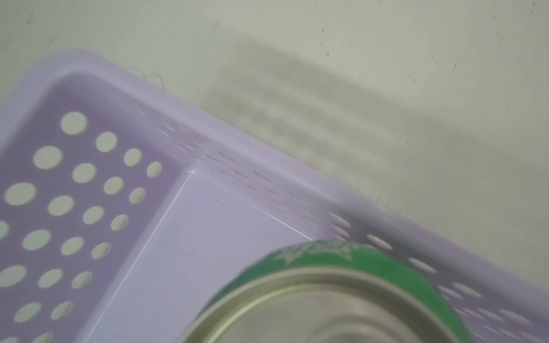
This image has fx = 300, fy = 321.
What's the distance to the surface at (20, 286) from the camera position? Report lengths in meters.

Estimated at 0.145 meters.

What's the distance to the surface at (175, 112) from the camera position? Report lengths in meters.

Estimated at 0.109 meters.

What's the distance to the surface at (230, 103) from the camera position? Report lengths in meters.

Estimated at 0.203 meters.

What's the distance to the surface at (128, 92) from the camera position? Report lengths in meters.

Estimated at 0.116 meters.

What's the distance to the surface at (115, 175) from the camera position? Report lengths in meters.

Estimated at 0.159 meters.

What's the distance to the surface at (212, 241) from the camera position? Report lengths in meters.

Estimated at 0.174 meters.

